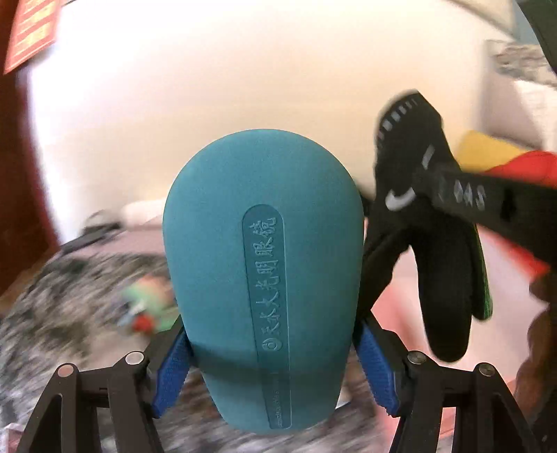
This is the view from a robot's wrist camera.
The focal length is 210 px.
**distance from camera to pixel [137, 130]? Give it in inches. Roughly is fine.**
The distance from the camera to pixel [137, 130] is 24 inches.

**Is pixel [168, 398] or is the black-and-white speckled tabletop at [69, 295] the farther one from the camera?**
Of pixel [168, 398] and the black-and-white speckled tabletop at [69, 295], the one sitting further away is the black-and-white speckled tabletop at [69, 295].

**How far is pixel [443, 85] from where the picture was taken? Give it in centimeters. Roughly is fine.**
In camera coordinates, pixel [443, 85] has a depth of 59 centimeters.

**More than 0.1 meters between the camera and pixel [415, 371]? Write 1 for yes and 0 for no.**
0

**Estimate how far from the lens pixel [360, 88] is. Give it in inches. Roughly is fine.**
Pixel [360, 88] sits 24 inches from the camera.

